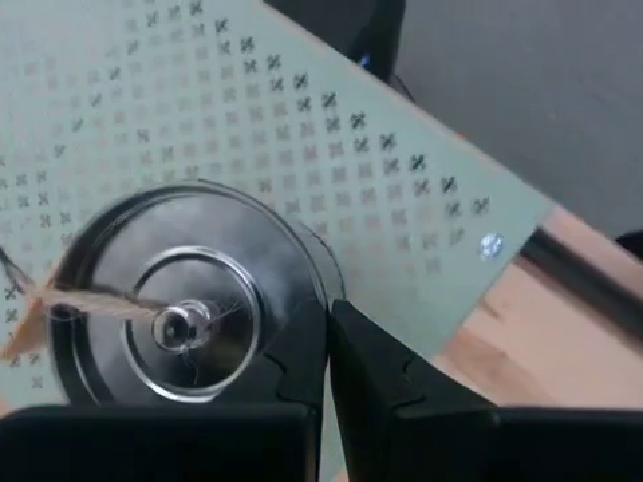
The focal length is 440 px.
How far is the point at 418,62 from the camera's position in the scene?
1107mm

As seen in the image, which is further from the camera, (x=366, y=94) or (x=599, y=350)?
(x=599, y=350)

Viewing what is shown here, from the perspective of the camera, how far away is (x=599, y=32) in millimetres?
1081

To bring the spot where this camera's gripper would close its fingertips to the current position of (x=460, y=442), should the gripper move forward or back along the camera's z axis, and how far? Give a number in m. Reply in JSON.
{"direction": "back", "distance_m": 0.069}

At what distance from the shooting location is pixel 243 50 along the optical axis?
8.05 inches

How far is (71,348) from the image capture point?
123mm

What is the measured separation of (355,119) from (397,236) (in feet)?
0.182

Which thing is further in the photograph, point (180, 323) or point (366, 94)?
point (366, 94)

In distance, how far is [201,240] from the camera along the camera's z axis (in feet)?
0.398

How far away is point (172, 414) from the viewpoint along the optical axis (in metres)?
0.034

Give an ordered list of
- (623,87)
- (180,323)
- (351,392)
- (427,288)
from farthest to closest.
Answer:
(623,87), (427,288), (180,323), (351,392)

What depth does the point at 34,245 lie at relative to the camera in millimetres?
209

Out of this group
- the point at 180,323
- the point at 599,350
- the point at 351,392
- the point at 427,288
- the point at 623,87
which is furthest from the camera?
the point at 623,87

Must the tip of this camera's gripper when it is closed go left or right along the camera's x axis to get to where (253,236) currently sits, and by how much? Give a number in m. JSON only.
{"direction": "left", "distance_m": 0.020}

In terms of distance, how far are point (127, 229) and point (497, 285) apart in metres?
0.282

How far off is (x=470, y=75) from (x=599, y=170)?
37.2 cm

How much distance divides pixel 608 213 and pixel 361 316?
1.168m

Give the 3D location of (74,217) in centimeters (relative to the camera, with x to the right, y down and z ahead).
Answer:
(-12.4, -1.2, 20.7)

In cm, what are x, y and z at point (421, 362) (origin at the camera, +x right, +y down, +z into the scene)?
(1.6, 2.0, 7.3)

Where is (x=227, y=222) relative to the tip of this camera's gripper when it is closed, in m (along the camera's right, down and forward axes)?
(-0.028, -0.024, 0.011)

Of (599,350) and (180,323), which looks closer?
(180,323)

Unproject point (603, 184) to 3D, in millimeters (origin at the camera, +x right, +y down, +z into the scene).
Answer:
(652, -132, 1061)

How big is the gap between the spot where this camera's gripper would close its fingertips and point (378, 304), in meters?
0.084

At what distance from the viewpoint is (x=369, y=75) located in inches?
7.88

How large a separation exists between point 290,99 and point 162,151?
0.066 meters

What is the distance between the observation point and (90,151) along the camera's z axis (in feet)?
0.684
